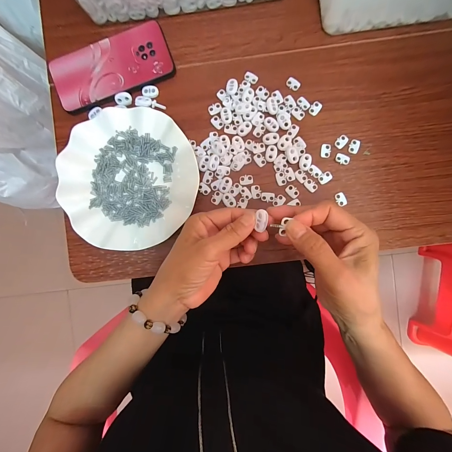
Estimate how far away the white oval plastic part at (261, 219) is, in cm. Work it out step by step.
Opposite edges: (262, 209), (260, 232)
Actual span across the view ≈ 2.3 cm
Span in pixels = sqrt((262 - 260)^2 + (232 - 209)^2) = 23 px
Focal length ≈ 230 px
Distance from the camera = focal length * actual span / span in pixels = 230 * 2.3 / 23 = 23.0 cm
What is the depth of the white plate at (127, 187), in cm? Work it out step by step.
Opposite edges: (127, 108), (127, 250)
Actual span across the view ≈ 19.2 cm
Span in pixels = 250 - 108 = 142 px
Distance from the camera = focal length * actual span / span in pixels = 230 * 19.2 / 142 = 31.1 cm
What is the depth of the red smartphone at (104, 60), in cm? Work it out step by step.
Opposite edges: (55, 88), (167, 46)
Actual span across the view ≈ 16.6 cm
Span in pixels = sqrt((167 - 55)^2 + (88 - 46)^2) = 120 px
Distance from the camera = focal length * actual span / span in pixels = 230 * 16.6 / 120 = 31.8 cm
